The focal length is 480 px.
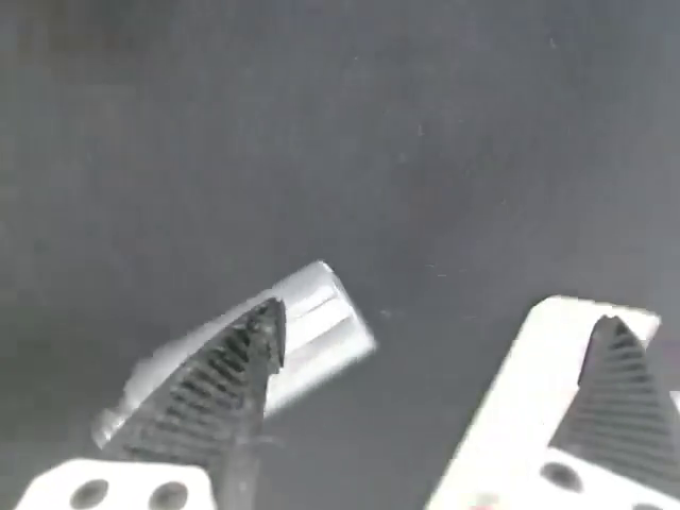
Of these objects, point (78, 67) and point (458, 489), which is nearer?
point (78, 67)

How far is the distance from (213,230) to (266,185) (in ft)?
0.091

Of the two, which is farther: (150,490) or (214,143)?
(214,143)

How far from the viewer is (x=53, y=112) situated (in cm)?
16.7

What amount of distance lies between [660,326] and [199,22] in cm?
27.8

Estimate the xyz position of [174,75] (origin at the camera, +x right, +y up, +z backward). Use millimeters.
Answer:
(-56, 61, -171)

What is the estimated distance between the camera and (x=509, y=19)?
0.189m

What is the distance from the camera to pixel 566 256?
23.7cm

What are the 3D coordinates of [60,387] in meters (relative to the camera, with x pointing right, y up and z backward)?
(-0.114, -0.058, -0.203)

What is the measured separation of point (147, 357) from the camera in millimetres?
207

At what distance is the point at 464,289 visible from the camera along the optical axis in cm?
23.1

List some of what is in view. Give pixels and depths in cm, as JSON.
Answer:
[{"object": "pale cylinder", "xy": [318, 313], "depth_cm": 21.9}]

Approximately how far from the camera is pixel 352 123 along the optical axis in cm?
19.1

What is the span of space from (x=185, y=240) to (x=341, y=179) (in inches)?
2.66

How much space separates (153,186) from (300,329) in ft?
0.289

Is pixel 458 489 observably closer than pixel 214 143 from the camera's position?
No

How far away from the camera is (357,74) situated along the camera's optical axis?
0.184 m

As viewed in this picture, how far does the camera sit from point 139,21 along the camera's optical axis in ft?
0.534
